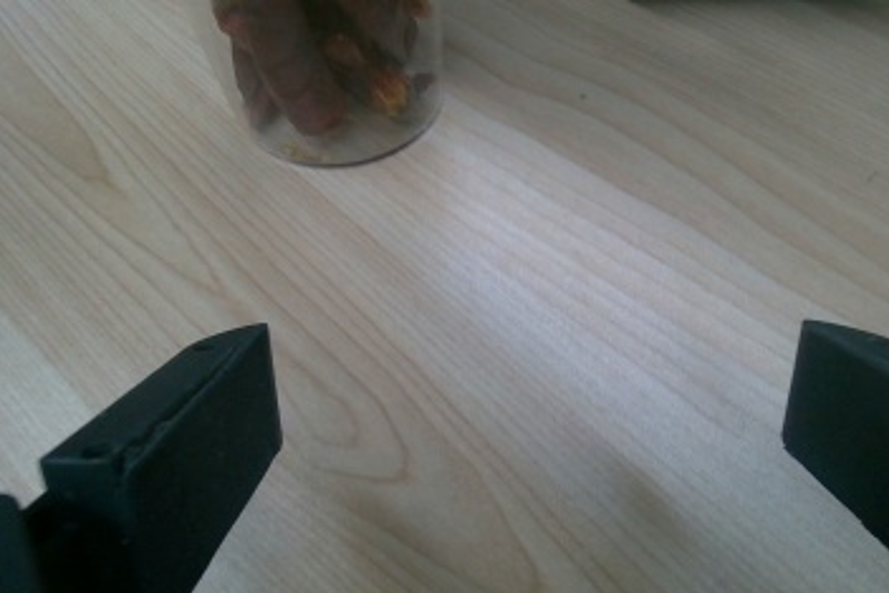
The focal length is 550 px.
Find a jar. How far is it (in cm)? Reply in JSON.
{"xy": [324, 64], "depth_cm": 12.8}
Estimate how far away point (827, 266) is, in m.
0.15
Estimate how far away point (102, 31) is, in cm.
17.9
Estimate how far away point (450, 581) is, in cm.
11.1
